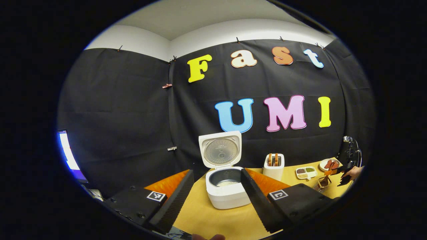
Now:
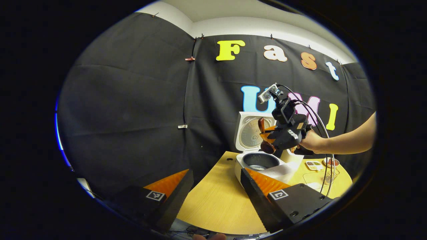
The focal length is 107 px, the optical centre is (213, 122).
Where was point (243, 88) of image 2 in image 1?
[216, 106]
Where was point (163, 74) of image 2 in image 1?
[144, 108]
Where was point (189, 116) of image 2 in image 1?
[177, 139]
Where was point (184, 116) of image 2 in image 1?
[172, 139]
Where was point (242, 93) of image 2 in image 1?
[217, 111]
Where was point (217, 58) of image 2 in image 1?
[188, 80]
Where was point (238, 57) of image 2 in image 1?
[207, 74]
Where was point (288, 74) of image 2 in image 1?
[260, 78]
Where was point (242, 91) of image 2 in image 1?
[216, 109]
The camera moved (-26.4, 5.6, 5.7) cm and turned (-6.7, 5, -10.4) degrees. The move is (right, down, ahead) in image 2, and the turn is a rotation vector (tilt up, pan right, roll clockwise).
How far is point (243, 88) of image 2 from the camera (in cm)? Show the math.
Same point in image 1: (216, 106)
Lens distortion: too large to triangulate
Depth: about 85.6 cm
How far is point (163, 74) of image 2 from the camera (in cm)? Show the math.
Same point in image 1: (144, 108)
Lens distortion: too large to triangulate
Depth: about 66.6 cm
